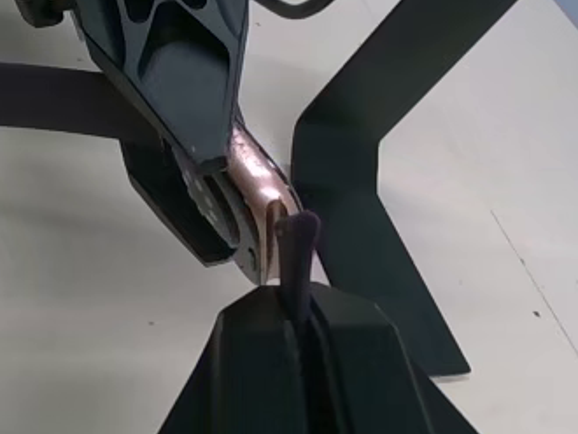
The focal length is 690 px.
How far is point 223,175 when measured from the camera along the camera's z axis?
109 millimetres

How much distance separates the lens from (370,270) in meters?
0.290

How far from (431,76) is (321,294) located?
0.710 feet

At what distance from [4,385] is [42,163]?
82mm

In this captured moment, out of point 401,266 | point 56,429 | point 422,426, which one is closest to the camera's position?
point 422,426

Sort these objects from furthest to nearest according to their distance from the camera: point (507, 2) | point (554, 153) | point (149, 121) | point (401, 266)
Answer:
point (554, 153) > point (401, 266) > point (507, 2) > point (149, 121)

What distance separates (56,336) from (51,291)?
1.5 cm

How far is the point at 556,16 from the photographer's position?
774mm

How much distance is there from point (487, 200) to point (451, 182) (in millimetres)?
28

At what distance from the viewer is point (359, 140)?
321 mm

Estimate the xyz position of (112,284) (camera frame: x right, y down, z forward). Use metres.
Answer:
(-0.054, 0.021, 0.207)

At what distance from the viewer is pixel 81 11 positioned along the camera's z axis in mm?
110

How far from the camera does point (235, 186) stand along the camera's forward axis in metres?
0.108

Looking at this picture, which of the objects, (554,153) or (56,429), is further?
(554,153)

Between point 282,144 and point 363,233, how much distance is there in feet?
0.177

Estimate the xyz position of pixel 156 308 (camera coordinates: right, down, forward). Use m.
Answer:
(-0.041, 0.029, 0.212)

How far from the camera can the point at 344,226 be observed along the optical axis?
0.297 meters

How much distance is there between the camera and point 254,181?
10.7cm

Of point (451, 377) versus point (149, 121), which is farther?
point (451, 377)

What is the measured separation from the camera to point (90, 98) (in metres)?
0.111

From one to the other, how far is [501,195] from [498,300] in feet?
0.312

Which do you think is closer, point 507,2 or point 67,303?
point 67,303

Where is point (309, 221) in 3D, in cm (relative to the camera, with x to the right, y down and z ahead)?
(0.2, 0.1, 8.6)
